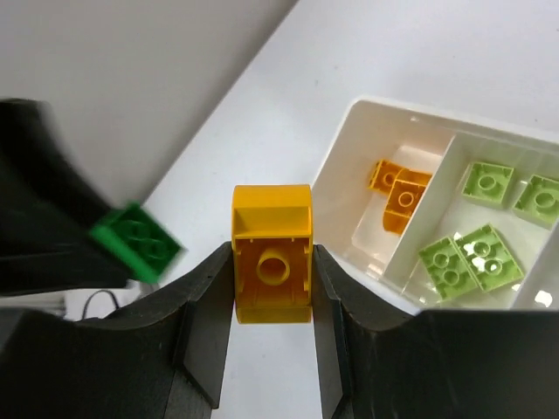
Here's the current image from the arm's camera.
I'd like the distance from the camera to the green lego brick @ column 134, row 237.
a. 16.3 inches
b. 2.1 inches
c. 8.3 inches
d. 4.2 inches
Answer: c
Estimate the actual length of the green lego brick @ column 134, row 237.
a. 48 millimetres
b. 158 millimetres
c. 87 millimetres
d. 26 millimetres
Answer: a
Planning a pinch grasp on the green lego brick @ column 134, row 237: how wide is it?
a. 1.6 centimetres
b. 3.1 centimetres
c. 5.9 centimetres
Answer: b
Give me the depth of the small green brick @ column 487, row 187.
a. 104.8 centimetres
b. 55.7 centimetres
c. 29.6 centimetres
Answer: c
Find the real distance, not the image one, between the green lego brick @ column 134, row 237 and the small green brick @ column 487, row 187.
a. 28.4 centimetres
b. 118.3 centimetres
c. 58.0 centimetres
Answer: a
